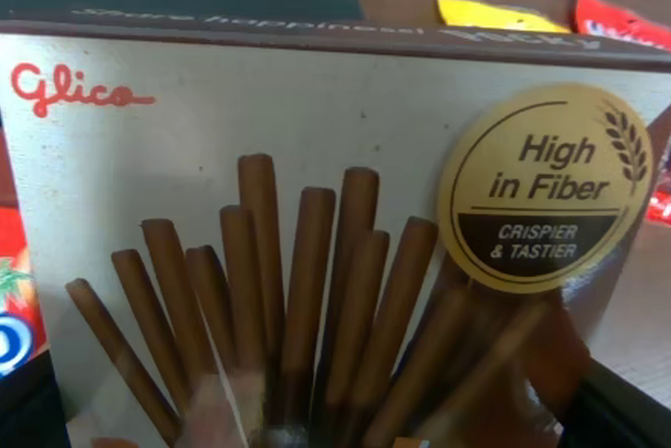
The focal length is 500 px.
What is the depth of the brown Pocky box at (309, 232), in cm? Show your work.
Real size: about 8.0 cm
Edges: (24, 225), (629, 240)
Apparent size = sqrt((629 - 24)^2 + (240 - 225)^2) = 605 px
Depth = focal length * real size / apparent size = 500 * 8.0 / 605 = 6.6 cm
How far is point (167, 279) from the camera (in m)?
0.07
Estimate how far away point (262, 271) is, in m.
0.07
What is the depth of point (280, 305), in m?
0.07
